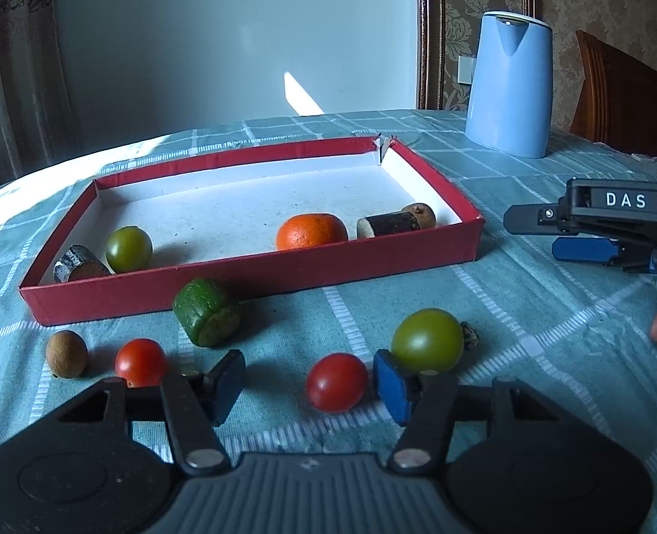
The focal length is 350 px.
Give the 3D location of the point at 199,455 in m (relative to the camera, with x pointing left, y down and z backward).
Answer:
(0.025, 0.037, -0.059)

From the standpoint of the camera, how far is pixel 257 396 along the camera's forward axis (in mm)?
151

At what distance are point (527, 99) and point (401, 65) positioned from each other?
0.663 m

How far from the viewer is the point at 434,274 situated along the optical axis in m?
0.227

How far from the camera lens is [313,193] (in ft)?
1.047

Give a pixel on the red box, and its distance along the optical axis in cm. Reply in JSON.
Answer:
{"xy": [244, 284], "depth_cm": 19.5}

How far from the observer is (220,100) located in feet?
3.289

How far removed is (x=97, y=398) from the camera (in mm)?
77

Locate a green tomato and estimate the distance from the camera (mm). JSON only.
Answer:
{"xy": [428, 340], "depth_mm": 145}

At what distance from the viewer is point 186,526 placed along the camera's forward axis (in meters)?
0.040

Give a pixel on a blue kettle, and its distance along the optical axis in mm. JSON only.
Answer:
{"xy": [509, 91], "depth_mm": 430}

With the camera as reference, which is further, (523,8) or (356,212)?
(523,8)

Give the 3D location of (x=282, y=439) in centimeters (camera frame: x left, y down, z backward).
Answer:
(1.9, 7.2, -13.4)

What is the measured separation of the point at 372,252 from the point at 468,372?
87mm

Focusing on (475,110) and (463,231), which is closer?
(463,231)

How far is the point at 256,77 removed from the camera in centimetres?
97.3

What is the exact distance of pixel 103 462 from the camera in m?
0.050

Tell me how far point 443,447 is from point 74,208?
12.72 inches

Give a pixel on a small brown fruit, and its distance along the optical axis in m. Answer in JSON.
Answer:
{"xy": [66, 353], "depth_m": 0.139}

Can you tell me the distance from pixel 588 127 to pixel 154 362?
4.404ft

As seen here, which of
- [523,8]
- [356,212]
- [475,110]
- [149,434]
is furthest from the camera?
[523,8]

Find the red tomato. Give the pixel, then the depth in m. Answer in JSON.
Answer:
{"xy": [337, 381], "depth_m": 0.136}

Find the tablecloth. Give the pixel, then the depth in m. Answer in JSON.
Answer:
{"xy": [532, 303], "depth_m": 0.200}
